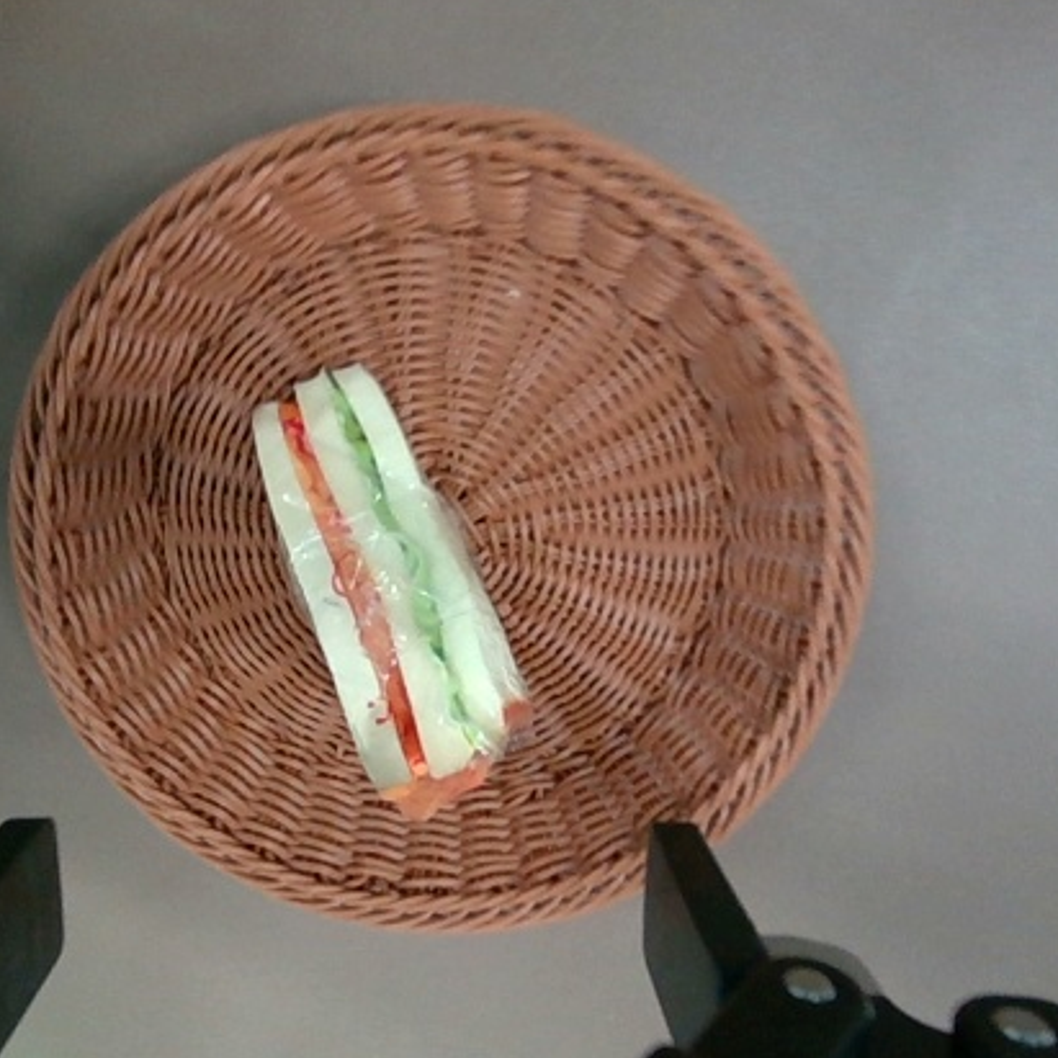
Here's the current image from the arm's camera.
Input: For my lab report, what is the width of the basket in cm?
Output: ~29.0cm
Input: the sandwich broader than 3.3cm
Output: yes
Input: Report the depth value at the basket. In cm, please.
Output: ~35.1cm
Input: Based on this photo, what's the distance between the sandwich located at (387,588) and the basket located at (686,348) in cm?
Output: ~13.8cm
